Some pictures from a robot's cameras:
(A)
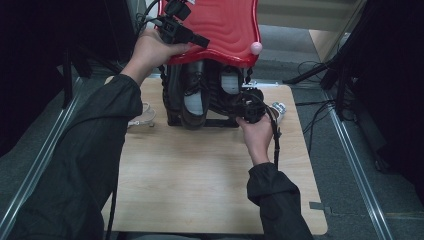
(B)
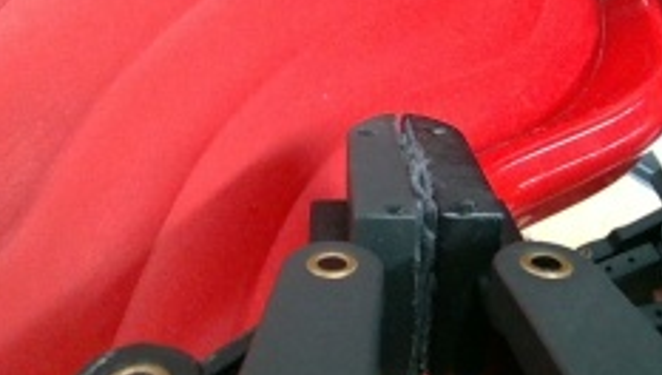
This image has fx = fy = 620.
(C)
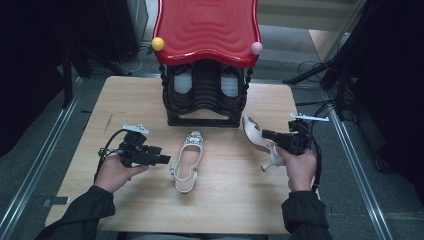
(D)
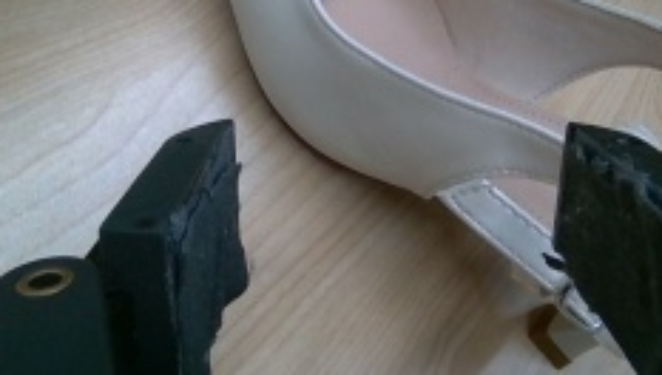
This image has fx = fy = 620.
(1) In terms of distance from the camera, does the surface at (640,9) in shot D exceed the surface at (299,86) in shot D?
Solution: yep
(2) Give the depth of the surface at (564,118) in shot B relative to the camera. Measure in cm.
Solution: approximately 15.4 centimetres
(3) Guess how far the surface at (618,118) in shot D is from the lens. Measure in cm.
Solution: approximately 25.2 centimetres
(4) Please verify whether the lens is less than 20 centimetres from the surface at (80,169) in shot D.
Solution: yep
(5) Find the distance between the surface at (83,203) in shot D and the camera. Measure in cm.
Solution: approximately 15.7 centimetres
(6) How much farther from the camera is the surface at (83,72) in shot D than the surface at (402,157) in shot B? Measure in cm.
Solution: 7.4 centimetres
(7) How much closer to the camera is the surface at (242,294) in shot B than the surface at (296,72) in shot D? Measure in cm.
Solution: 5.1 centimetres
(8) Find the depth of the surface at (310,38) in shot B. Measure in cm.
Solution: approximately 13.3 centimetres
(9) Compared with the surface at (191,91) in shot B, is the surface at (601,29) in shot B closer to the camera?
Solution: nope
